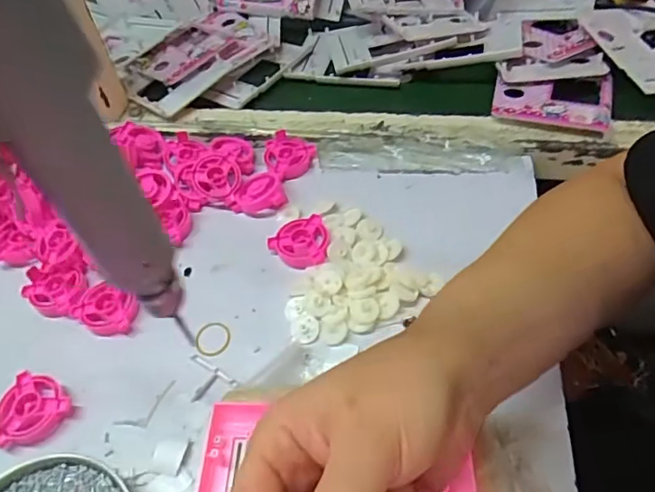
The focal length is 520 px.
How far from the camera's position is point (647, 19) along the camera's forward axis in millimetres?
594

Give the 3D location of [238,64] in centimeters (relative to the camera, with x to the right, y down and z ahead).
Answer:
(-11.3, -22.9, 64.2)

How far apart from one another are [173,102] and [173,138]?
0.169ft

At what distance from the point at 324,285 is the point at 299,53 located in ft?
1.221

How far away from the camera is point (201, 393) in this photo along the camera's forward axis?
1.317 ft

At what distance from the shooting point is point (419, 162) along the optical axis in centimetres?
53.2

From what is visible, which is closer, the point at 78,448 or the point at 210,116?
the point at 78,448

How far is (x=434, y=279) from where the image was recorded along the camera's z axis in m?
0.440

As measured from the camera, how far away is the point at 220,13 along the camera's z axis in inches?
28.30

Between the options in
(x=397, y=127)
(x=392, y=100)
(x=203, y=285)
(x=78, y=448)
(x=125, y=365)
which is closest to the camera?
(x=78, y=448)

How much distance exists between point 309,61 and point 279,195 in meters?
0.240

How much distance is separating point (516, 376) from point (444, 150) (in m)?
0.313

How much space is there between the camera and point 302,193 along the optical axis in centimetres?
52.6

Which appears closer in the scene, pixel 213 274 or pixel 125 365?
pixel 125 365

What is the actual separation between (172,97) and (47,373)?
339mm

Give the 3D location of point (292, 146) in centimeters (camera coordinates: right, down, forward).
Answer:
(-3.8, -10.6, 54.9)

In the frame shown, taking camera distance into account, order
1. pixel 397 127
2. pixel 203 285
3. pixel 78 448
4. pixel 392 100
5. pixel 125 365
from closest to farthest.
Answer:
pixel 78 448
pixel 125 365
pixel 203 285
pixel 397 127
pixel 392 100

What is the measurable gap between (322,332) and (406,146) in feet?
0.731

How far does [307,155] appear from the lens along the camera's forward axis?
549 mm

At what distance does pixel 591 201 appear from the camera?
0.333m

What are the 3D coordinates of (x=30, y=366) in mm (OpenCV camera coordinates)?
(-247, 100, 433)

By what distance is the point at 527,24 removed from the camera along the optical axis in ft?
2.077

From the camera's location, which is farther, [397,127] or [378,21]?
[378,21]
